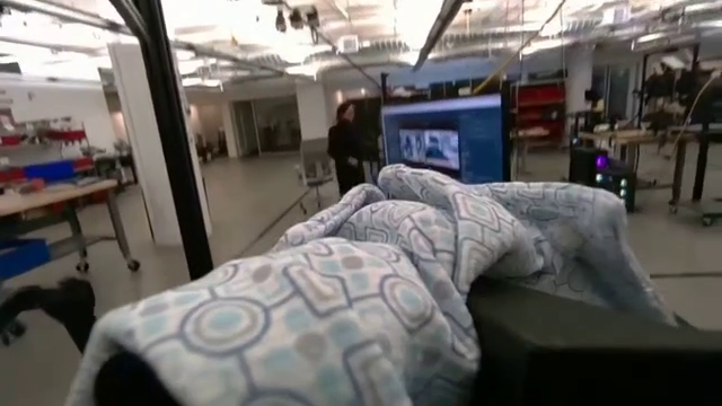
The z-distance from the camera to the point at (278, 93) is 5.5 m.
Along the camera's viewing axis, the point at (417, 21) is 5.2 m out.
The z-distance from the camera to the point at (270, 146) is 5.6 m.
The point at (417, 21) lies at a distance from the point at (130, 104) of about 3.8 m.
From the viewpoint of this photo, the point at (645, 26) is 4.9 m away.
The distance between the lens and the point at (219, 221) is 4.8 m.
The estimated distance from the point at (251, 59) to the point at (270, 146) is 1.3 m.
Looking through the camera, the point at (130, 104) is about 4.0 m away.
